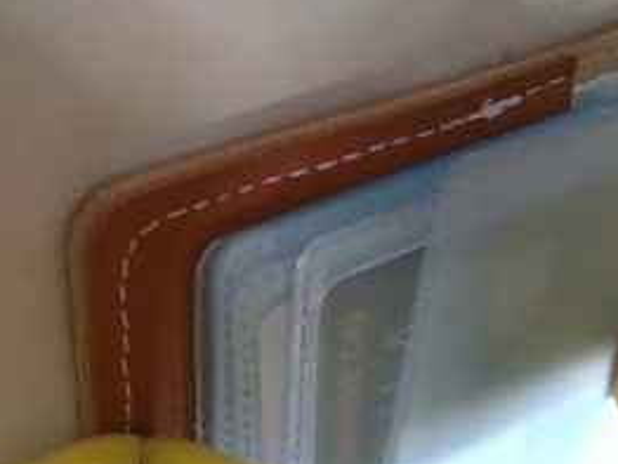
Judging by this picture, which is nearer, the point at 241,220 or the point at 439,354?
the point at 241,220

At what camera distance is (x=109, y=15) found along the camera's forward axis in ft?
0.23

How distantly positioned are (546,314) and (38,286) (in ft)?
0.20

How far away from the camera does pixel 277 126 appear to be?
0.284ft

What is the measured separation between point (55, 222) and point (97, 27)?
1.7 cm

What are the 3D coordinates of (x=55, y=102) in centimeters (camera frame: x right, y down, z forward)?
(-2.0, -1.0, 7.0)

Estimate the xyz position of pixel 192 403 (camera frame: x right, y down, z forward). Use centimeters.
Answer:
(-1.2, 1.7, 9.2)

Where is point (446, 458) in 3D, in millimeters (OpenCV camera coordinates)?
(16, 27, 118)

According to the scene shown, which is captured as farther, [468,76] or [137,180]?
[468,76]

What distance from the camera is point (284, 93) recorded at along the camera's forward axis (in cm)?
8.5

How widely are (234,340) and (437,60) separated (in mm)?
35

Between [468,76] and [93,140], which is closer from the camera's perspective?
[93,140]

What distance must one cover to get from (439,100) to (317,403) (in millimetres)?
33

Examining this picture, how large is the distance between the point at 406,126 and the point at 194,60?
2.5 centimetres

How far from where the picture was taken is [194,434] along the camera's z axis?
0.308 feet

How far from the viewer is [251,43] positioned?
0.261 ft

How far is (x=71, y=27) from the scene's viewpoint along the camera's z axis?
0.223 feet

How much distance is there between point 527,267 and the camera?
107 millimetres

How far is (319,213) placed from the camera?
0.09 metres

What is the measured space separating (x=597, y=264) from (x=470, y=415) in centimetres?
2.3

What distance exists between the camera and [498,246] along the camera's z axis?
0.335 feet
